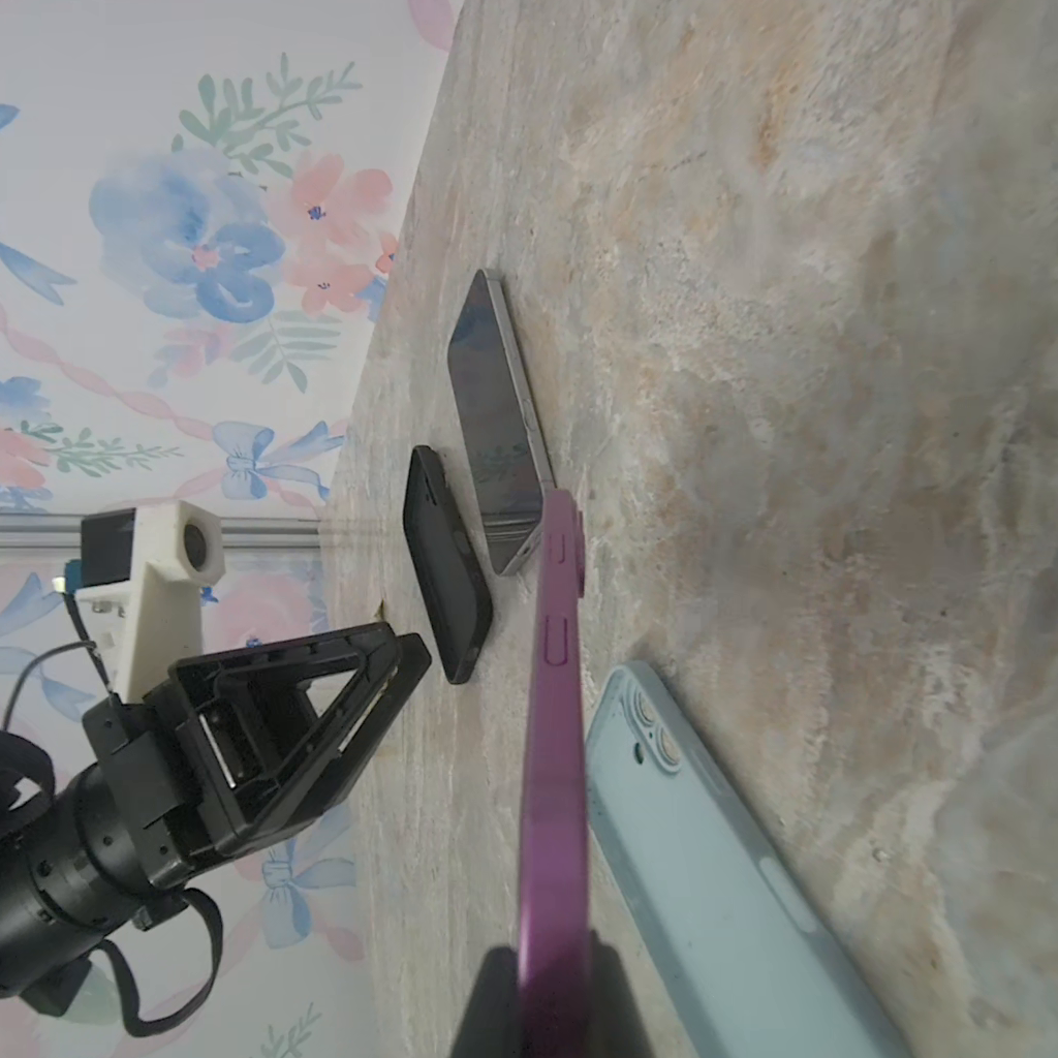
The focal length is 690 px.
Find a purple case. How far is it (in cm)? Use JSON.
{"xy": [556, 755], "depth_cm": 9.1}
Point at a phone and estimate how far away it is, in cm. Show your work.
Position in the image: (488, 372)
Endpoints: (471, 284), (527, 552)
Size in the image = sqrt((527 - 471)**2 + (552 - 284)**2) = 274 px
Physical size ~ 15.1 cm
Distance from the camera = focal length * physical size / size in the image = 690 * 15.1 / 274 = 38.0 cm
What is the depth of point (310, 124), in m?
0.49
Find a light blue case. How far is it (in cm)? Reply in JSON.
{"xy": [804, 1057], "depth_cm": 20.1}
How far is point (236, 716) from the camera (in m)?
0.25
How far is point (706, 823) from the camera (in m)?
0.24
